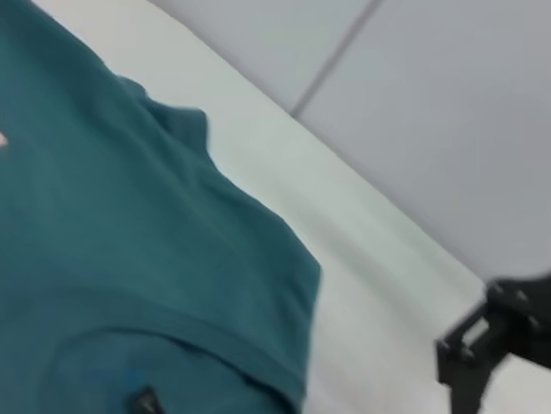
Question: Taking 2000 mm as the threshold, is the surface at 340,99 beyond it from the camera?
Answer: No.

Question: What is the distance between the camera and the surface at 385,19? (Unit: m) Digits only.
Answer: 0.842

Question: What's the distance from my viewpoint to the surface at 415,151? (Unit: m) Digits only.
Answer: 0.855

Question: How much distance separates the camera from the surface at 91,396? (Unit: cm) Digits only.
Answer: 33.1

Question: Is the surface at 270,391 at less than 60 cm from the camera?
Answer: Yes.

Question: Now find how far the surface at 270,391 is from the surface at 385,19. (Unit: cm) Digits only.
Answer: 51.5

